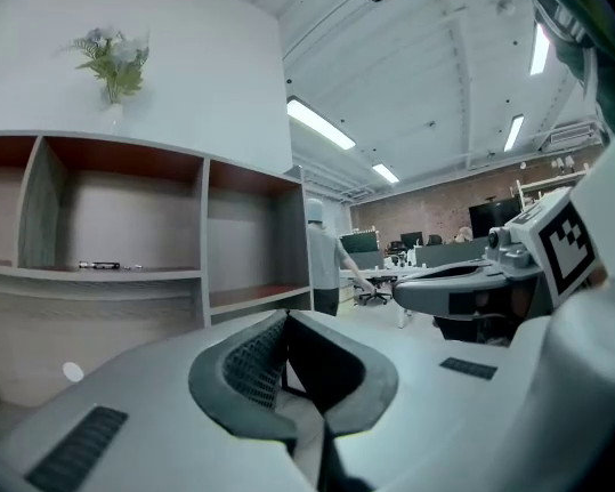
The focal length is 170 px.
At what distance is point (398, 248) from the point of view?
3.803 metres

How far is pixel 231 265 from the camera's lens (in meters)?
0.419

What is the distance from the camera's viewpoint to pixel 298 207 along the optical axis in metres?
0.456

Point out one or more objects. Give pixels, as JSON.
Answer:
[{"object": "small plant", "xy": [116, 58]}]

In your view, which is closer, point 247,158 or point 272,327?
point 272,327

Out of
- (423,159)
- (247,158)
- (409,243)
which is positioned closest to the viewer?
(247,158)

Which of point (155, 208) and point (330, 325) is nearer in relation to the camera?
point (330, 325)

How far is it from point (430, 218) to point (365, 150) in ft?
9.312

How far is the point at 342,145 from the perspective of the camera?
2123 millimetres

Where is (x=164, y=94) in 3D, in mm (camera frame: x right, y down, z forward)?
(-376, -408, 267)

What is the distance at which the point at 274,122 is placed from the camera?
55.5 centimetres

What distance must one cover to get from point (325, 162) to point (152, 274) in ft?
11.770

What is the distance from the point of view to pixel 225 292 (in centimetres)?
37.6

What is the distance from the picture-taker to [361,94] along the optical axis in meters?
1.670

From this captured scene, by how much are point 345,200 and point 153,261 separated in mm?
5000

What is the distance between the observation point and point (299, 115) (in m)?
1.482

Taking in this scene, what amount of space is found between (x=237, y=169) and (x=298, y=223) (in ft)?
0.679

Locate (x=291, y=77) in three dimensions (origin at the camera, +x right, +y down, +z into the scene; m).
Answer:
(-0.115, -1.784, 1.341)
